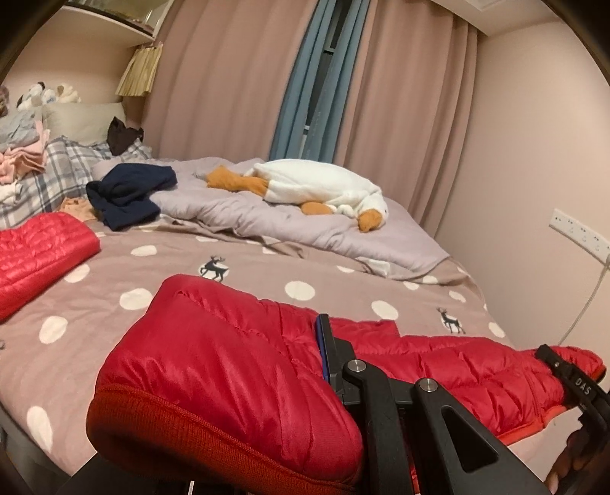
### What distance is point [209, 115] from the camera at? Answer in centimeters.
122.8 centimeters

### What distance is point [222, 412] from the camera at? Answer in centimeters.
5.7 centimeters

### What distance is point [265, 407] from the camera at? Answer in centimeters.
6.1 centimeters

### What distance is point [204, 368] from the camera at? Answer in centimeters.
6.7 centimeters

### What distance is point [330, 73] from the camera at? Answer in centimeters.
109.5 centimeters

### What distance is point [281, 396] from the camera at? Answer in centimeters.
6.6 centimeters

